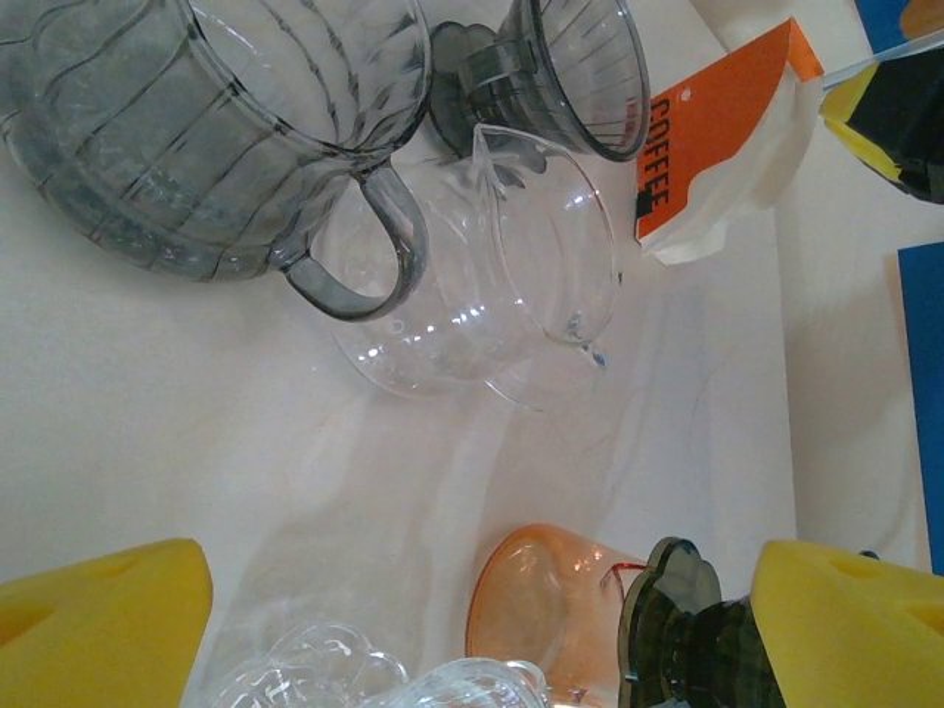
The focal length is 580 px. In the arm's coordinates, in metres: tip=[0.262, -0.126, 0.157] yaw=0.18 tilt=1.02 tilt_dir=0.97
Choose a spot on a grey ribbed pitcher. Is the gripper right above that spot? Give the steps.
Grey ribbed pitcher: pixel (198, 132)
Spot straight below the gripper: (153, 523)
Gap right in the picture ≈ -0.025 m (as if seen from straight overhead; perspective puts the point's pixel right of the landing spot)
Gap up in the picture ≈ 0.097 m
Picture right, in the arm's axes = (cos(yaw), sin(yaw)) = (cos(0.18), sin(0.18)) = (0.984, 0.179)
Picture up, in the arm's axes = (-sin(yaw), cos(yaw)) = (-0.179, 0.984)
Move = gap right * picture right + gap up * picture up = -0.025 * (0.984, 0.179) + 0.097 * (-0.179, 0.984) = (-0.042, 0.091) m
New position = tip + move = (0.262, -0.126) + (-0.042, 0.091) = (0.220, -0.035) m
Distance to move = sqrt((-0.042)^2 + 0.091^2) = 0.100 m
Lined up (within 0.02 m)? 0.100 >= 0.02, so no
